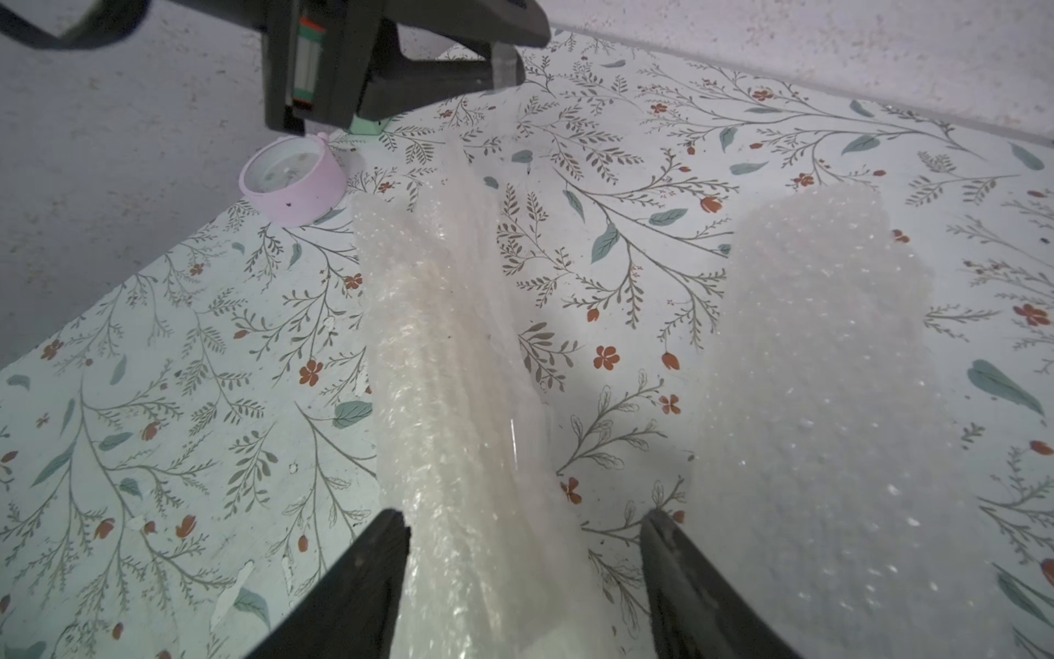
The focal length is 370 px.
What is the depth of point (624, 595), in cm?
17.8
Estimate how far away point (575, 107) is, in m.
0.38
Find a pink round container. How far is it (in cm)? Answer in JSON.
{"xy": [291, 180], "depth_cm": 34.8}
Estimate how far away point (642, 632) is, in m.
0.17
